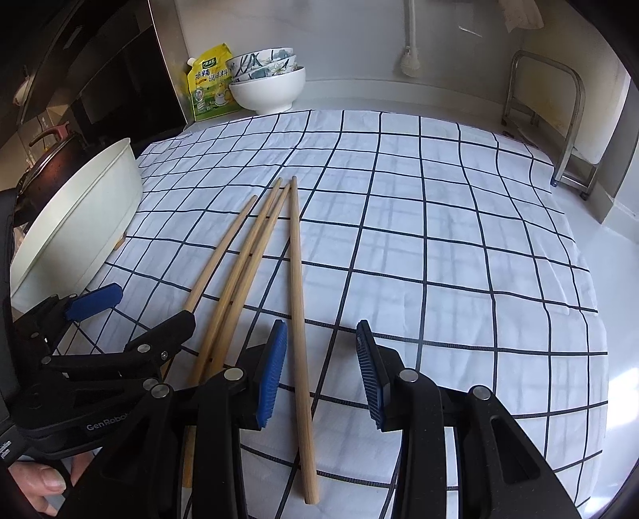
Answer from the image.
[request] I want to know how far pixel (421,301) is from the camera. Answer in a sentence.
[reply] The distance from the camera to pixel (421,301) is 134 millimeters.
[request] Is it pixel (437,284) or pixel (139,208) that's closer to the camera? Answer in a sentence.
[reply] Looking at pixel (437,284) and pixel (139,208), the camera sits closer to pixel (437,284).
[request] depth of pixel (447,393)
Answer in a sentence.
[reply] The camera is separated from pixel (447,393) by 70 millimeters.
[request] Estimate how far from the lens pixel (304,466) is. Answer in a sentence.
[reply] Pixel (304,466) lies at roughly 87 millimeters from the camera.
[request] how far is it pixel (481,190) to pixel (447,393)
Answer in a sentence.
[reply] A string stretched from pixel (481,190) to pixel (447,393) would measure 197 millimeters.
[request] Which is nearest the camera out of pixel (481,190) and pixel (379,95)? Answer in a sentence.
[reply] Between pixel (379,95) and pixel (481,190), the nearer to the camera turns out to be pixel (481,190).
